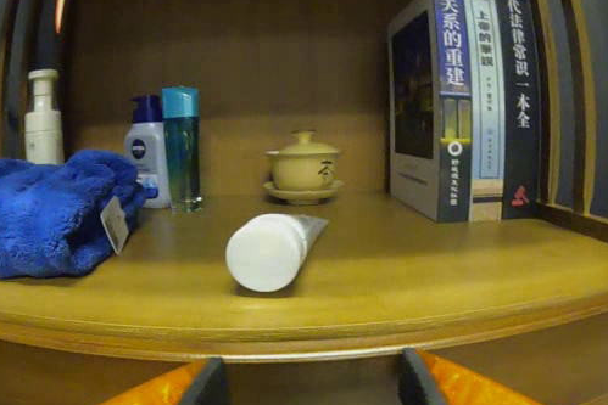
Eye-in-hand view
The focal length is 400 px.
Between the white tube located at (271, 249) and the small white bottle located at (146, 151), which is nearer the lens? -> white tube
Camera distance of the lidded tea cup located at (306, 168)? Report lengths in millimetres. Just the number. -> 428
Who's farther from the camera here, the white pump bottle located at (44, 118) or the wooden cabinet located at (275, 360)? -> white pump bottle
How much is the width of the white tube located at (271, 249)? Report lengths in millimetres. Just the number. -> 36
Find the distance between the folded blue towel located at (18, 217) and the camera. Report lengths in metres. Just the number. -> 0.189
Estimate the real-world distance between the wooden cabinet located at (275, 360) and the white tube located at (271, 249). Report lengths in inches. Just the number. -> 2.5
